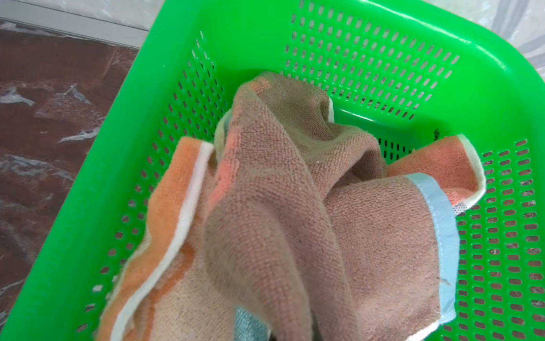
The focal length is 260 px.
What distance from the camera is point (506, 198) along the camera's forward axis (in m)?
0.171

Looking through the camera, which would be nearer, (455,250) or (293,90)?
(455,250)

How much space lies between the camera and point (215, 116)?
0.205 m

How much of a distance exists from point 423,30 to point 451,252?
14.6 cm

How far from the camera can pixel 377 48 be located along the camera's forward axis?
19.9 centimetres

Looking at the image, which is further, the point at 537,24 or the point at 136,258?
the point at 537,24

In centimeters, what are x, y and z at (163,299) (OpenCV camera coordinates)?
(-4.7, 5.2, 11.8)

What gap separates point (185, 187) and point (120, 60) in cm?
18.3

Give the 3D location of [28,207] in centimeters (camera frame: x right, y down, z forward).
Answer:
(-17.2, 2.5, 20.5)

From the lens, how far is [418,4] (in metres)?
0.179

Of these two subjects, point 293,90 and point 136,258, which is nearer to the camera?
point 136,258

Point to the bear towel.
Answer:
(277, 201)

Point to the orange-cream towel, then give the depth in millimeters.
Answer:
(152, 306), 118 millimeters

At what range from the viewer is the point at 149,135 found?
0.137 m

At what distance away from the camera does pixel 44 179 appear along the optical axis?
0.212 meters

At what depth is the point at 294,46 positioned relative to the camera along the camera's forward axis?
213 mm

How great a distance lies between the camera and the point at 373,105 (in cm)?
24.3

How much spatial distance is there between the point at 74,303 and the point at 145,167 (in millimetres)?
59

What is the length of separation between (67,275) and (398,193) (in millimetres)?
158
